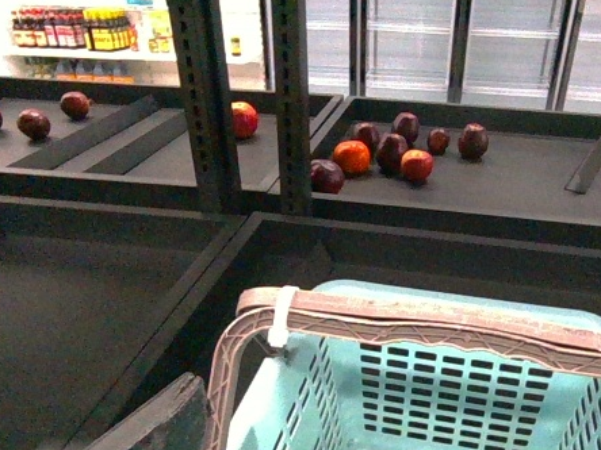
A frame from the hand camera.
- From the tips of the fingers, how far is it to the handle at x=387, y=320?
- 0.206 m
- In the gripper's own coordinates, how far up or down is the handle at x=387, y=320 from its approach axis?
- 0.106 m down
